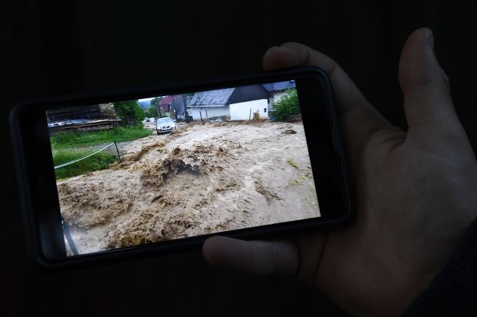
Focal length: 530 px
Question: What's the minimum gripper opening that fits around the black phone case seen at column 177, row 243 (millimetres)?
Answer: ~73 millimetres

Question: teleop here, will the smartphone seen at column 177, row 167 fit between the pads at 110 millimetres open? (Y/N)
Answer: Y

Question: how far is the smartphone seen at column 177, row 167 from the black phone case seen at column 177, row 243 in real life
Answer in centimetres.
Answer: ~3.5 centimetres

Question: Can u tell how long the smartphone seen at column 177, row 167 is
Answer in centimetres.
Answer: ~14.9 centimetres

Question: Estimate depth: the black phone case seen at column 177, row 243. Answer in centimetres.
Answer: ~23.6 centimetres

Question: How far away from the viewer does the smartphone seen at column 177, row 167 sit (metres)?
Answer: ~0.244 metres

